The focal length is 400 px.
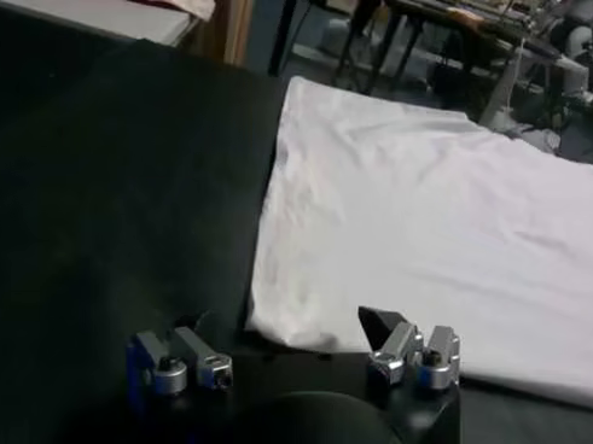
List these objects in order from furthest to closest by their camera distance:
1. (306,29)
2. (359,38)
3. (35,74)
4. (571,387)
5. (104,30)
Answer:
(306,29), (359,38), (104,30), (35,74), (571,387)

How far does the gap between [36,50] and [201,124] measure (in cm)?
22.1

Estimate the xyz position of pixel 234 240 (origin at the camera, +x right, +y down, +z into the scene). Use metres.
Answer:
(-0.045, 0.013, 0.285)

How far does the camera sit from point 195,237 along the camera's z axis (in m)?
0.27

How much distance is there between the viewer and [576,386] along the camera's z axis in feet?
0.88

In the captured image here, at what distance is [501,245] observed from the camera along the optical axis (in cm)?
38.7

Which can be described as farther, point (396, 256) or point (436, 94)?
point (436, 94)

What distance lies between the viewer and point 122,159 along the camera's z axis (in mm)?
316

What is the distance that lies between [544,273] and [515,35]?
143.3 centimetres

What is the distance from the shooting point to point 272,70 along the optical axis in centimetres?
141.2

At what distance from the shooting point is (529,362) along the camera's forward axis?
0.28m

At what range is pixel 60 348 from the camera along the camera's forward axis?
7.32 inches

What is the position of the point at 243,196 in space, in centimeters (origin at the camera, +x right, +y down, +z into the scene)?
(-4.5, -2.2, 33.0)

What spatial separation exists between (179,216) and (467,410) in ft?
0.73

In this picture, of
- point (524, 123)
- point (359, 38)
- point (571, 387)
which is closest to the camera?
point (571, 387)

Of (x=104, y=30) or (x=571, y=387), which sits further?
(x=104, y=30)

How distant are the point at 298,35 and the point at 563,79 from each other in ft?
7.83

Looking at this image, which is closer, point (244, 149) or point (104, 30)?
point (244, 149)

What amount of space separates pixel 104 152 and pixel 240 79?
0.26 metres

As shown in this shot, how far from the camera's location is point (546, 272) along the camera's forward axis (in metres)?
0.37

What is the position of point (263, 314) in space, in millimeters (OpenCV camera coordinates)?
(-20, 56, 239)

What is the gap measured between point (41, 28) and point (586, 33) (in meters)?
2.82

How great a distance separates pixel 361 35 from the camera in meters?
3.62
